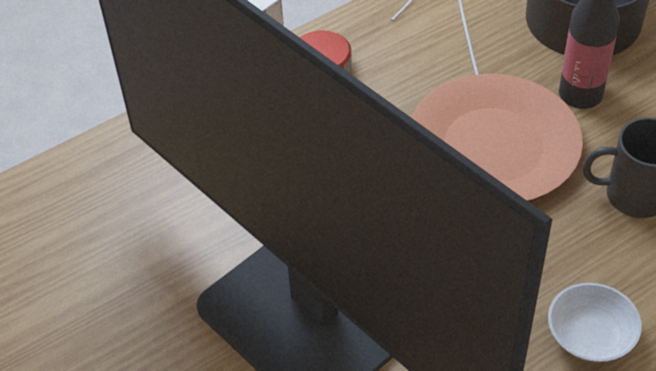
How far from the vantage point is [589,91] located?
4.980 ft

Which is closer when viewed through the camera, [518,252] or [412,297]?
[518,252]

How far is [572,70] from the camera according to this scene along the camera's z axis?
1502 mm

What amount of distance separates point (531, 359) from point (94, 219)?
1.861ft

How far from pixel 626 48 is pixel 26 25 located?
147.8 centimetres

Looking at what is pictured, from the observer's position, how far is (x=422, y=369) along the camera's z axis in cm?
116.0

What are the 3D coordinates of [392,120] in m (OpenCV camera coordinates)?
(0.052, -0.052, 0.922)

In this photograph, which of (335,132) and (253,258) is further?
(253,258)

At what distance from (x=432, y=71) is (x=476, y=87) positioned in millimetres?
74

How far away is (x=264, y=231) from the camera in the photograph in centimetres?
126.8

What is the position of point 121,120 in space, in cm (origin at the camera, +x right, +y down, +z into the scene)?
(-27.9, -8.9, 156.1)

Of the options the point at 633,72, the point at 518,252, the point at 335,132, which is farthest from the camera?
the point at 633,72

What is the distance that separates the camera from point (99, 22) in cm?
258.7

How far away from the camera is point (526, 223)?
0.859 metres

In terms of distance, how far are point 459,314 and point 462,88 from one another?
22.97 inches

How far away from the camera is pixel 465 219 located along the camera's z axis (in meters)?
0.924

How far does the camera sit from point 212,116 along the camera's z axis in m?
1.194
